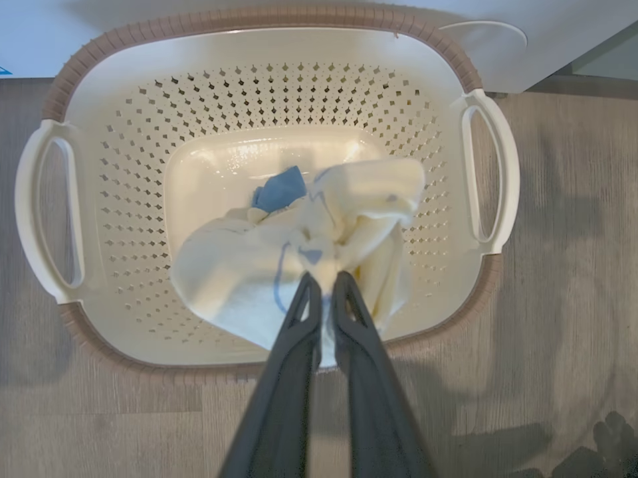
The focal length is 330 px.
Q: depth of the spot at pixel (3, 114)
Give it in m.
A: 0.352 metres
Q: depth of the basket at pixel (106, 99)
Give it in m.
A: 0.236 metres
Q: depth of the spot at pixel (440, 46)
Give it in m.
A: 0.214 metres
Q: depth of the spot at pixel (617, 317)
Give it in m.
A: 0.397 metres
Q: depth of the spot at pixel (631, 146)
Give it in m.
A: 0.408 metres
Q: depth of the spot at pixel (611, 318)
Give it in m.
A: 0.397 metres
